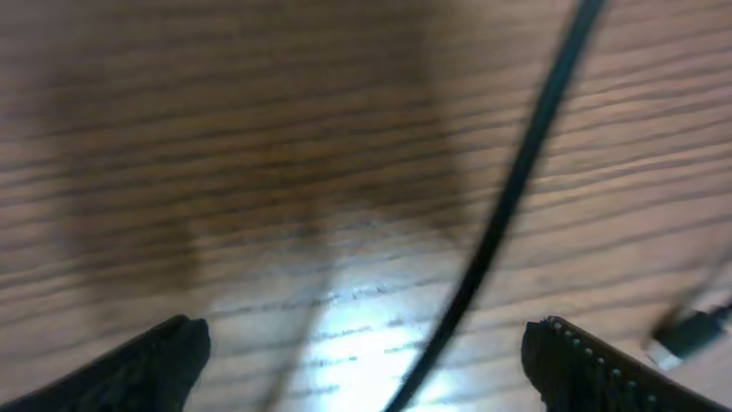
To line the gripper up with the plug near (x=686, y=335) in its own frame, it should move 130 mm right and 41 mm down.
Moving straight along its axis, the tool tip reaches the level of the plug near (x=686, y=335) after 41 mm.
